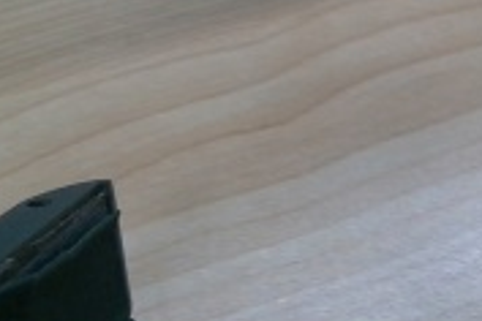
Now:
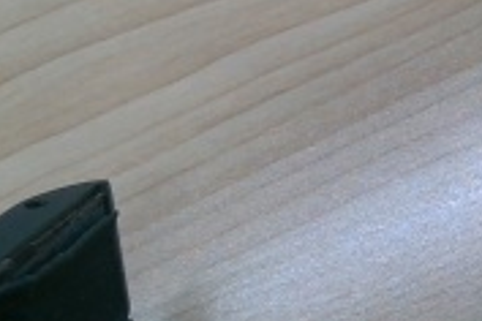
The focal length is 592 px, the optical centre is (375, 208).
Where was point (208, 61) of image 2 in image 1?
out of view
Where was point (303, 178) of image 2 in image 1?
out of view
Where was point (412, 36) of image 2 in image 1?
out of view
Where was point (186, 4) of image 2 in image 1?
out of view
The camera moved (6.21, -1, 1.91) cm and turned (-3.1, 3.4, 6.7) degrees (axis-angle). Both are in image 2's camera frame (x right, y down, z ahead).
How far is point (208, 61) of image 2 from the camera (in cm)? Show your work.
Same point in image 1: out of view, so can't triangulate
Depth ~ 13.0 cm
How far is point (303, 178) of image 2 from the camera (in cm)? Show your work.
Same point in image 1: out of view, so can't triangulate
Depth ~ 11.9 cm
